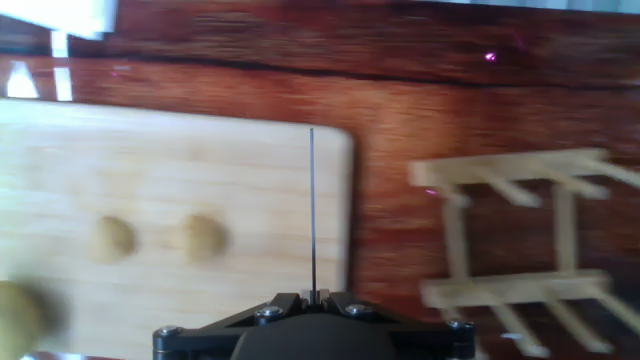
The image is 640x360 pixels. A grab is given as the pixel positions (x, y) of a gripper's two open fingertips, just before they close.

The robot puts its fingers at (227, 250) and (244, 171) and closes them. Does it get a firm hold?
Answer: No

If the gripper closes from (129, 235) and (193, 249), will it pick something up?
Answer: No

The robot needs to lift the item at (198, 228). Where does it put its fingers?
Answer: [[171, 244], [229, 232]]

